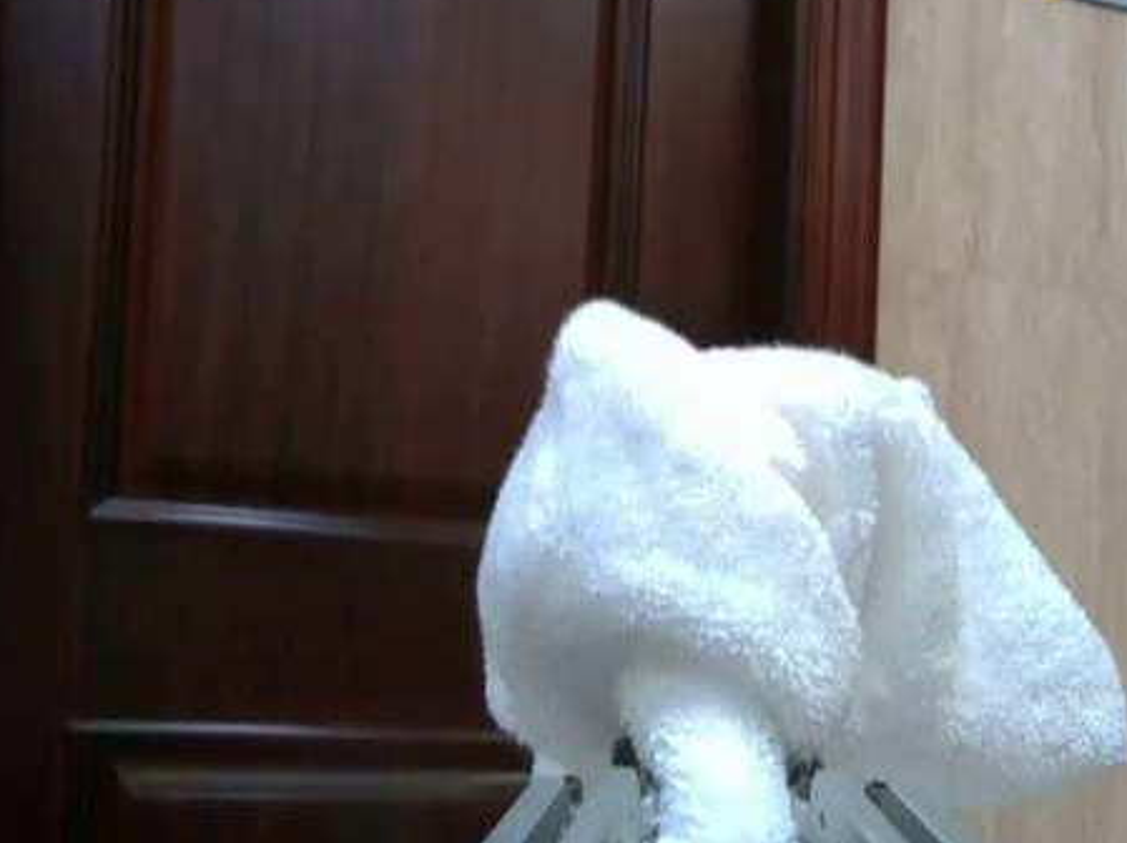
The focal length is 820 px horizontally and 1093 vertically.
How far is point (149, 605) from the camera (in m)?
0.704
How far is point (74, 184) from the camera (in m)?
0.693
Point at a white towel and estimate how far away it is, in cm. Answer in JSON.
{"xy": [751, 565], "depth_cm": 19.5}
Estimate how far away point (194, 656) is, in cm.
71.2
